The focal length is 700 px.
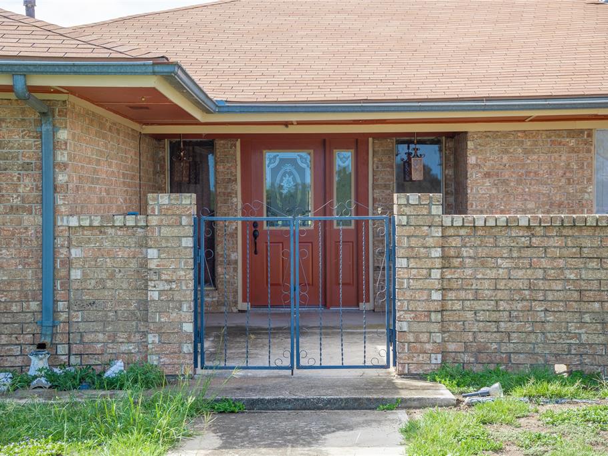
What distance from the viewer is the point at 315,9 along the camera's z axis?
11.8 m

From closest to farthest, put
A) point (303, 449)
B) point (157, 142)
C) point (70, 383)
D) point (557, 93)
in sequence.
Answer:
point (303, 449)
point (70, 383)
point (557, 93)
point (157, 142)

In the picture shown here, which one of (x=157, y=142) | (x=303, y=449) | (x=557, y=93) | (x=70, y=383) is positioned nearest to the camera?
(x=303, y=449)

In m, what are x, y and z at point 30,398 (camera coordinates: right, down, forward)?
(-2.23, 1.39, 5.66)

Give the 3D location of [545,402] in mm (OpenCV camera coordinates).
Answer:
(1943, 1408, 5624)

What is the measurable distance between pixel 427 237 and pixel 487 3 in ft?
22.7

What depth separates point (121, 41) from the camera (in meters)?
10.00

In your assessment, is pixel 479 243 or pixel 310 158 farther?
pixel 310 158

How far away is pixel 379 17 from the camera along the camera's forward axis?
1141cm

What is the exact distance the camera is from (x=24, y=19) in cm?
672

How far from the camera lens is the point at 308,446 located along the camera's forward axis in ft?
15.7

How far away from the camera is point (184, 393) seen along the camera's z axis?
5.66m

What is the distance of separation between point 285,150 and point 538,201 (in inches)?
139

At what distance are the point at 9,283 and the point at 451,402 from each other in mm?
4052

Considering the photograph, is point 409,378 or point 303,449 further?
point 409,378

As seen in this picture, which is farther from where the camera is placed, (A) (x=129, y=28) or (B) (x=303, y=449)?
(A) (x=129, y=28)

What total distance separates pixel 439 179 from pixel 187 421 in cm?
565

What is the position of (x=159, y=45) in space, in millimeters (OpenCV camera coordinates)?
(-2071, -2613, 9977)

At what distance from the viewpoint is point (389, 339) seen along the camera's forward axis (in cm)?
648

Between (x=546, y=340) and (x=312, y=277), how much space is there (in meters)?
4.25

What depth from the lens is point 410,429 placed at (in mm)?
5029

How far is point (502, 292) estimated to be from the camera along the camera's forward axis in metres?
6.29

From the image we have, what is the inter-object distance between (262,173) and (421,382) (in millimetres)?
4603
